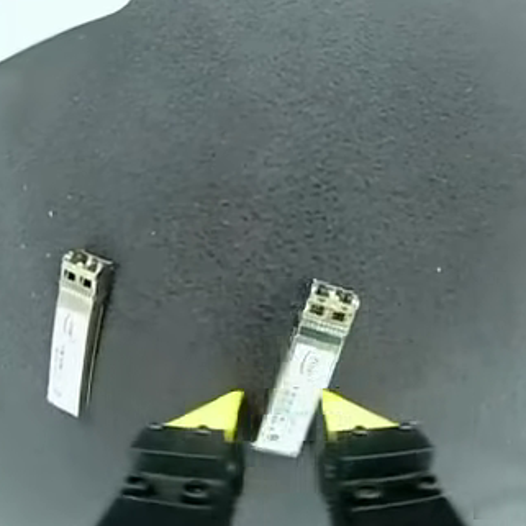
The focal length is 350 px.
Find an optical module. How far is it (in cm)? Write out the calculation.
Location: (303, 353)
Edges: (282, 362), (330, 380)
Size in pixels = sqrt((330 - 282)**2 + (380 - 362)**2) = 51 px
Actual size ~ 1.5 cm
Distance = focal length * actual size / size in pixels = 350 * 1.5 / 51 = 10.3 cm
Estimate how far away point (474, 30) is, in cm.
9.7
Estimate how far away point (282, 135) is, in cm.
10.0
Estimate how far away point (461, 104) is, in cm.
9.9
